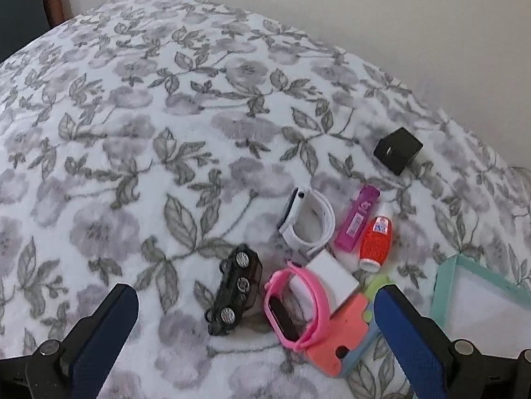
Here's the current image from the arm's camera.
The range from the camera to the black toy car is 0.216 m.
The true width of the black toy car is 0.031 m.
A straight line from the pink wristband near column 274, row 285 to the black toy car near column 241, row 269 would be 0.032 m long.
